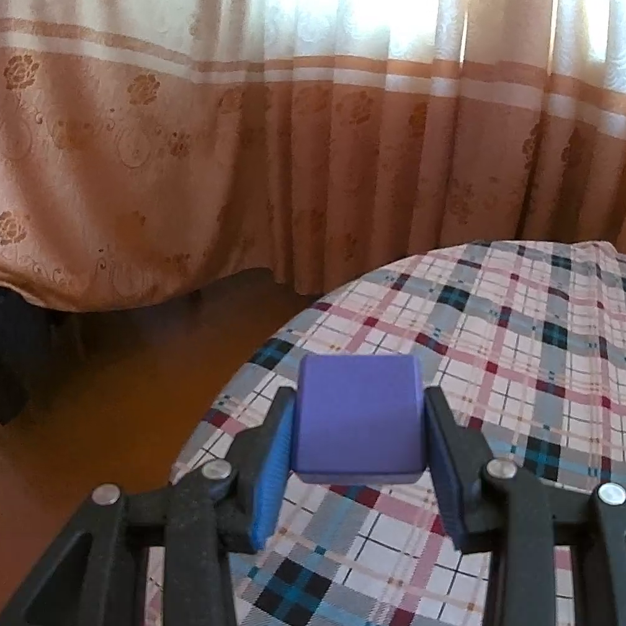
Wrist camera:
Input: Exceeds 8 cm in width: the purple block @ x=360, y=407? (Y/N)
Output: N
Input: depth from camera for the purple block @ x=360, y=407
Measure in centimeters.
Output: 10.8 cm
